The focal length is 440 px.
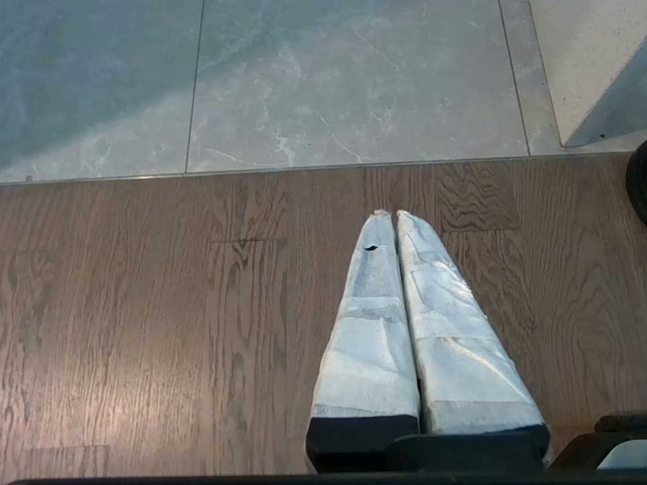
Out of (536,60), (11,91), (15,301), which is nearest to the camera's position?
(15,301)

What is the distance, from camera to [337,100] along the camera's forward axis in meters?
0.84

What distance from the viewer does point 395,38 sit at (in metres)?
0.88

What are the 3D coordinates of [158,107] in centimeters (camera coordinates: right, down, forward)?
(-31.6, -25.9, 86.8)

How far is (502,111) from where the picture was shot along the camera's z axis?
803 millimetres

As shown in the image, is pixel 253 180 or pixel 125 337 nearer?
pixel 125 337

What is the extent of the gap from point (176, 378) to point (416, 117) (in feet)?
2.00

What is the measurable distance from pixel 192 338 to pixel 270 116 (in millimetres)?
426

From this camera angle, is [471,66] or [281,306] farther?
[471,66]

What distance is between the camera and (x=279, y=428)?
2.145 feet

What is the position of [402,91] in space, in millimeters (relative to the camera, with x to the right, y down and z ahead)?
(152, -289, 837)

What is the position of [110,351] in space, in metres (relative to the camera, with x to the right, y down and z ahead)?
(-0.337, 0.174, 0.713)

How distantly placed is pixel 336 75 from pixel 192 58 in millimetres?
295

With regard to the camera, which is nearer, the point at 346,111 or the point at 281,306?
the point at 281,306

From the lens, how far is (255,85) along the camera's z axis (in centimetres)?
87.0

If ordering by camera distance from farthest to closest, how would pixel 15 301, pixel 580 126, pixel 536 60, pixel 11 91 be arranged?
1. pixel 11 91
2. pixel 536 60
3. pixel 15 301
4. pixel 580 126

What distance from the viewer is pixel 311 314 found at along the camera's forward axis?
0.70 m

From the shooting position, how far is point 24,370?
2.351 feet

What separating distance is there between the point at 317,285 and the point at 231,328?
152 millimetres

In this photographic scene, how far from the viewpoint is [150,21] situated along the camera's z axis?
37.33 inches

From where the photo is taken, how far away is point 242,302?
2.364ft

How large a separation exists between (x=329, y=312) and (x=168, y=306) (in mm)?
264

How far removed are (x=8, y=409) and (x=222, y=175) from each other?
494mm
